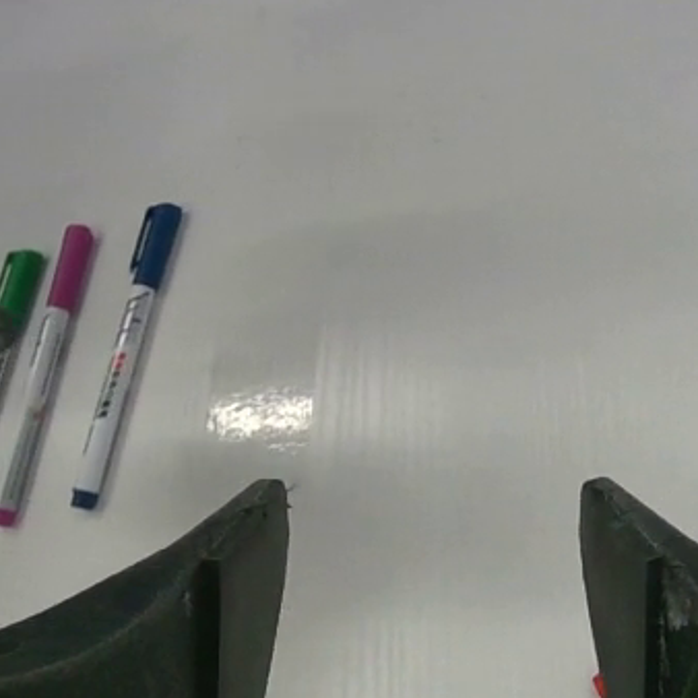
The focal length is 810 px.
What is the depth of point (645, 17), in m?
0.335
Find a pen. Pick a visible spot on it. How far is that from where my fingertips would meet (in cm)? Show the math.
Where the fingertips would meet: at (432, 497), depth ≈ 15.0 cm
Pen: at (75, 255), depth ≈ 37.5 cm
Ahead = object depth − fingertip depth = 37.5 − 15.0 = 22.5 cm
Right of the fingertips ≈ -16.8 cm
Down from the fingertips ≈ -8.9 cm
Total distance = √(ahead² + right² + down²) = √(22.5² + (-16.8)² + (-8.9)²) = 29.5 cm
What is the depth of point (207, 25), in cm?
40.6
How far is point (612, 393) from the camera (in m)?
0.293
